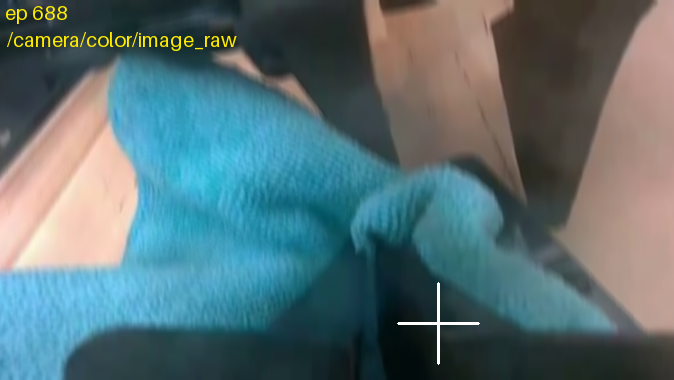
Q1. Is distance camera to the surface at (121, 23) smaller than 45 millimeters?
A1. no

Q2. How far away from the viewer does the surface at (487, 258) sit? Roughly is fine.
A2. 84 millimeters

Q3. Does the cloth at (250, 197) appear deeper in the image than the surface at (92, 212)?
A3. no

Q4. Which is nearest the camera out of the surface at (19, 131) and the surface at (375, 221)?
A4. the surface at (375, 221)

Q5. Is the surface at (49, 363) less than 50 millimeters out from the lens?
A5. no

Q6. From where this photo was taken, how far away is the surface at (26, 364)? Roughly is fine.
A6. 82 millimeters

